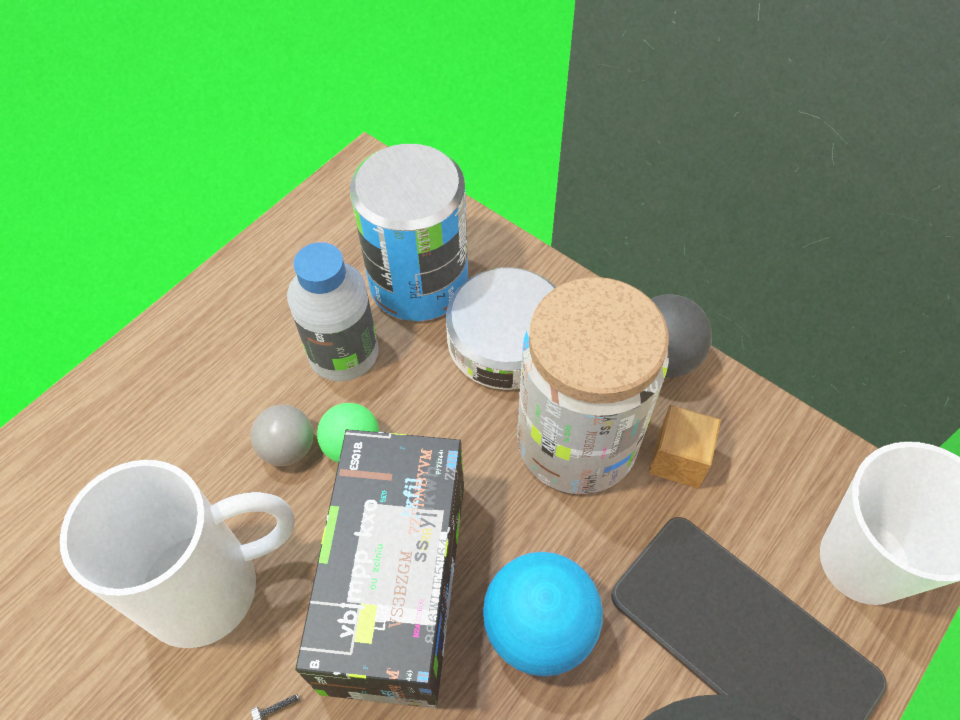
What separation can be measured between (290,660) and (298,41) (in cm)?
161.9

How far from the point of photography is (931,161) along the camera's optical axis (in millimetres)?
765

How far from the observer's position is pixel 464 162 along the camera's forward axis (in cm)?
164.8

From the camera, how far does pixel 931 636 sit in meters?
0.500

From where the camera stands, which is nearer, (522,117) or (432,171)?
(432,171)

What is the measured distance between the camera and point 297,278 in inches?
20.88

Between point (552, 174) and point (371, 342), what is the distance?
1124 millimetres

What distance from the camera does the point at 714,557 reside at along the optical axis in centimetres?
51.7

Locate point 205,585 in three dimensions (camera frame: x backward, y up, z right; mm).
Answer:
(-445, -118, -144)

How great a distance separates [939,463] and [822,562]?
9.5cm

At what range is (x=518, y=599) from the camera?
45.0 centimetres

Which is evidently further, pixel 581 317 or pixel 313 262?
pixel 313 262

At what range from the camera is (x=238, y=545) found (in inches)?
19.45

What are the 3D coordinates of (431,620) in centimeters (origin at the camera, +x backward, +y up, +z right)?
(-43.5, -13.4, -2.5)

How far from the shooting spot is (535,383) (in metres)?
0.458

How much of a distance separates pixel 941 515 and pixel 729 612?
0.133 m

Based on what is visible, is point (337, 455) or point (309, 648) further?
point (337, 455)
